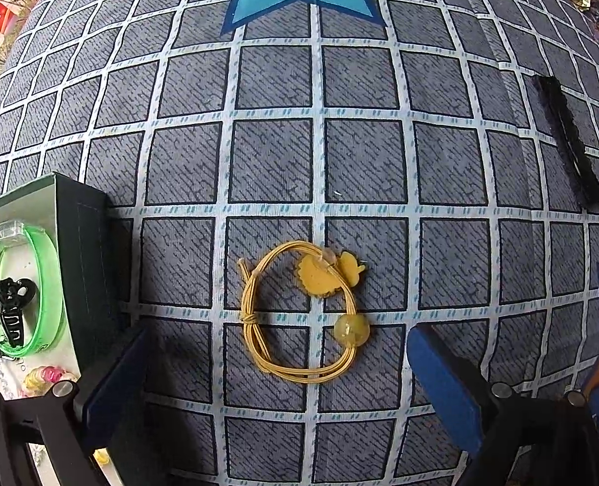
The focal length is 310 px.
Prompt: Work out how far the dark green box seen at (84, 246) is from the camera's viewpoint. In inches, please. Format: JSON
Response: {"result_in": 4.0}

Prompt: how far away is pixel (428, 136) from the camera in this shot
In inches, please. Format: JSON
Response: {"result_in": 4.8}

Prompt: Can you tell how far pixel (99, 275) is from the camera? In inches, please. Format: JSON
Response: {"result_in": 4.3}

